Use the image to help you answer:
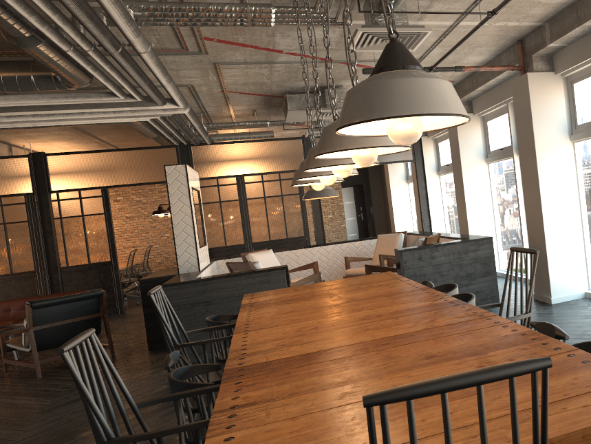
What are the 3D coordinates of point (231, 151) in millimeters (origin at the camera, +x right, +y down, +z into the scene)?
(-1010, -1206, 10666)

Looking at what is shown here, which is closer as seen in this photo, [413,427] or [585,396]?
[413,427]

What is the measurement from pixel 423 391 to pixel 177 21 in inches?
169

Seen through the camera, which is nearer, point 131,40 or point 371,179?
point 131,40

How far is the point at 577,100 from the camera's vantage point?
5.94 metres

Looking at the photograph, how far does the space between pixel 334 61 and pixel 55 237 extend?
18.7ft

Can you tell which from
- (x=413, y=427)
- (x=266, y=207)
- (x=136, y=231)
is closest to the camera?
(x=413, y=427)

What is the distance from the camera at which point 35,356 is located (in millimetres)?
7117

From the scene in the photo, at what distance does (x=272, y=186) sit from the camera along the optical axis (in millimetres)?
11747

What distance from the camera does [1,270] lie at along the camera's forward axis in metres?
11.6

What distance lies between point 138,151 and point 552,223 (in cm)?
701

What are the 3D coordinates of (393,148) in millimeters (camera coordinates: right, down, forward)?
(376, -295, 2308)

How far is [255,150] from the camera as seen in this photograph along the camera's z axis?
1068cm

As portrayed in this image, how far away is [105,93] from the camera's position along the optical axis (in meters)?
6.65

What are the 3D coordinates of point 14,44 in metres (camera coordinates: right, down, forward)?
(-1.86, -1.25, 4.93)

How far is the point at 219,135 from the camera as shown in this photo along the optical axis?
11.3 m

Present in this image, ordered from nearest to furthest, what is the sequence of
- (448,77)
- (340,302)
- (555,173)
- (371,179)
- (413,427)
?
1. (413,427)
2. (340,302)
3. (555,173)
4. (448,77)
5. (371,179)

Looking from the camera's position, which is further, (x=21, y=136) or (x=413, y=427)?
(x=21, y=136)

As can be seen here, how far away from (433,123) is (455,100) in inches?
9.5

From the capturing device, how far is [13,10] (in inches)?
175

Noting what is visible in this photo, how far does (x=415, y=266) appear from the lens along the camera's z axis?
6566 millimetres

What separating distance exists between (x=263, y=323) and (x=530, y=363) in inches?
96.9

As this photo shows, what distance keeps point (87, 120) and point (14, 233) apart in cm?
463
